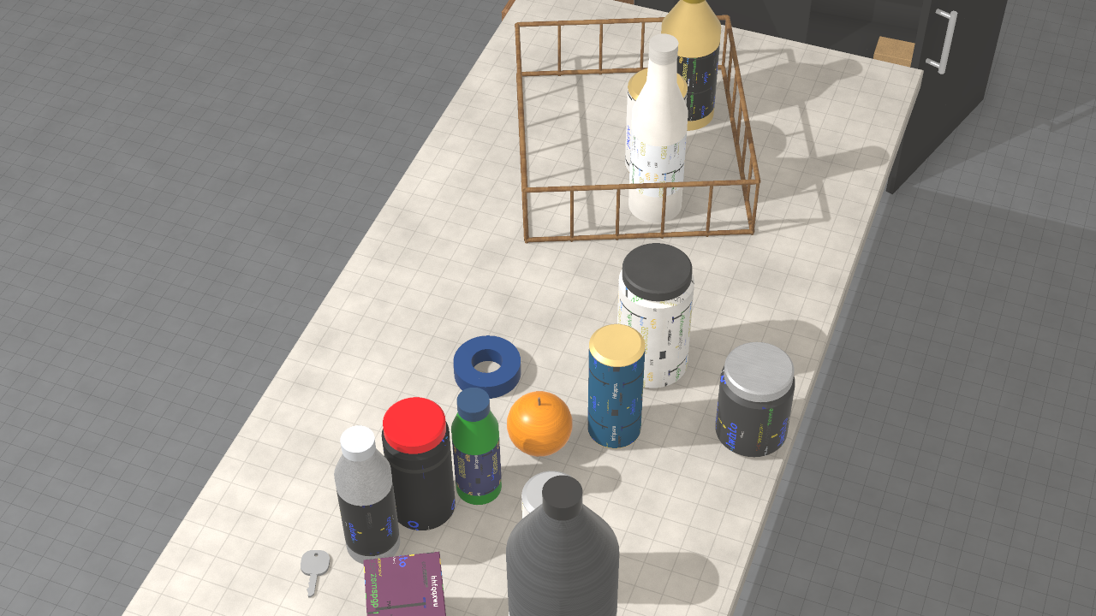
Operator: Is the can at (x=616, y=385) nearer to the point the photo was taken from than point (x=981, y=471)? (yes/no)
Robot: yes
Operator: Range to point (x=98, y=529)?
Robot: Close to 2.51 meters.
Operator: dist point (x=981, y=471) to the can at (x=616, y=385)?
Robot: Around 1.19 meters.
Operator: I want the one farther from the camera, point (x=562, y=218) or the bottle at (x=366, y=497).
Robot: Looks like point (x=562, y=218).
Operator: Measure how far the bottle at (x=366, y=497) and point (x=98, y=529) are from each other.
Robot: 1.18 meters or so.
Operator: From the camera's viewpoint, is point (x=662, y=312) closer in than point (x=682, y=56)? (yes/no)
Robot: yes
